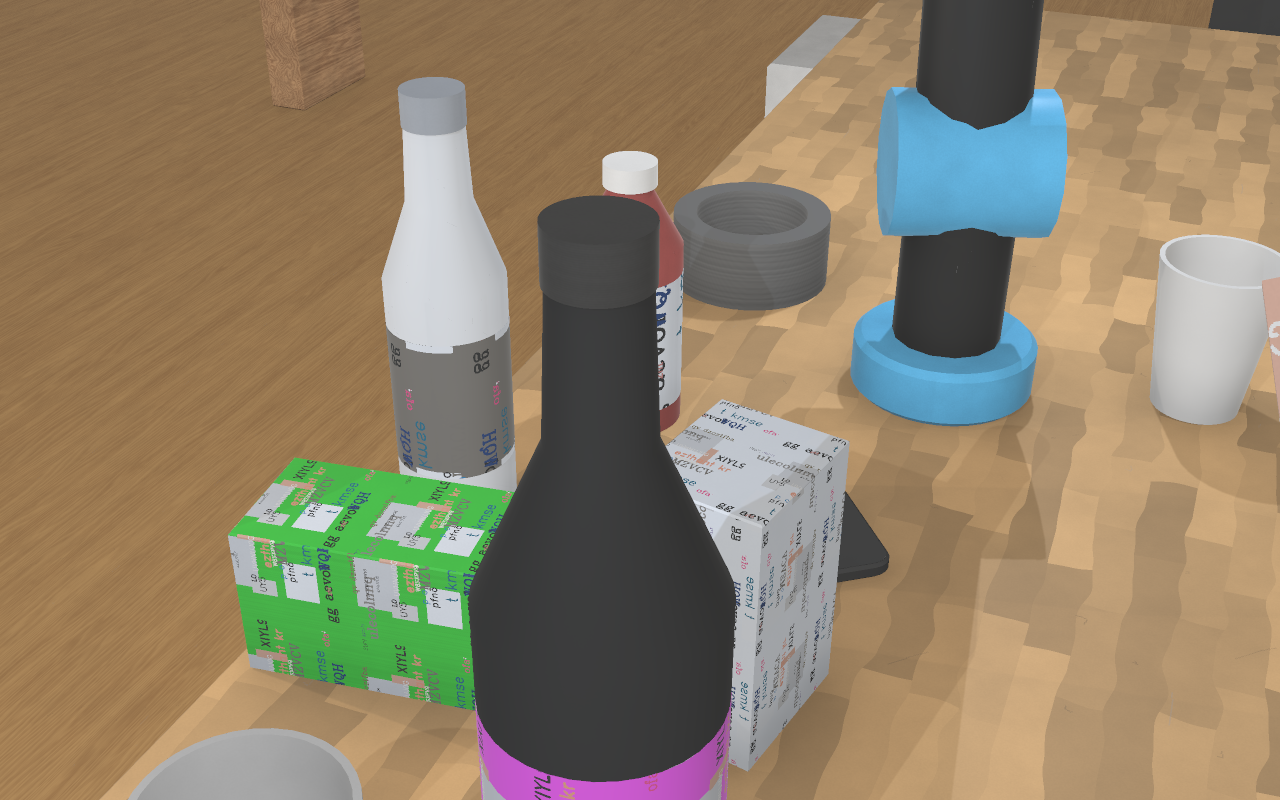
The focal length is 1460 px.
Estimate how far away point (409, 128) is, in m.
0.65
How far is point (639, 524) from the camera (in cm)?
38.0
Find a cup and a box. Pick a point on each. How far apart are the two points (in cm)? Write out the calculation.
Cup: at (1208, 325), depth: about 81.4 cm
Box: at (364, 578), depth: about 61.9 cm
Gap across the image: about 44.9 cm
Depth gap = 81.4 - 61.9 = 19.5 cm
Straight-line distance = sqrt(gap across the image^2 + depth gap^2) = sqrt(44.9^2 + 19.5^2) = 49.0 cm
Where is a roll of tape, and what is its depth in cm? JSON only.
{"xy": [753, 258], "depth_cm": 95.5}
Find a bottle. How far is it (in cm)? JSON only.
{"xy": [601, 554], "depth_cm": 37.9}
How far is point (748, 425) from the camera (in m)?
0.61
